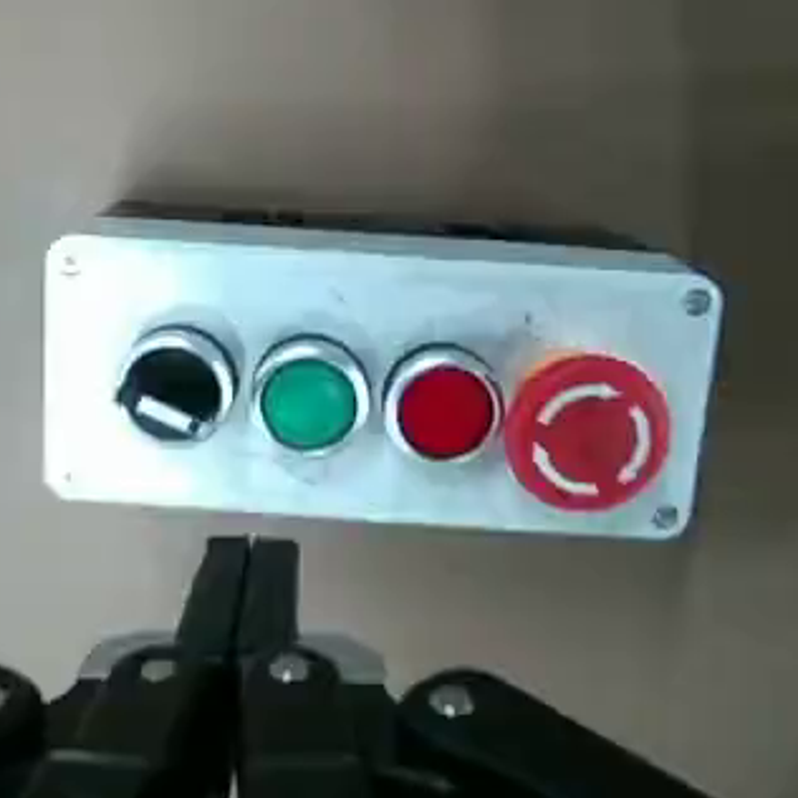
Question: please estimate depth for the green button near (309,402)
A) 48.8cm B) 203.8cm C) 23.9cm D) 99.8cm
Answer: C) 23.9cm

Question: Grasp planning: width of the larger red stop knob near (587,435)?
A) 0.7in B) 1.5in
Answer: B) 1.5in

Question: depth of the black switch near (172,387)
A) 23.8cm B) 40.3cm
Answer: A) 23.8cm

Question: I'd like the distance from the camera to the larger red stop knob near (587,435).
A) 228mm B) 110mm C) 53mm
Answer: A) 228mm

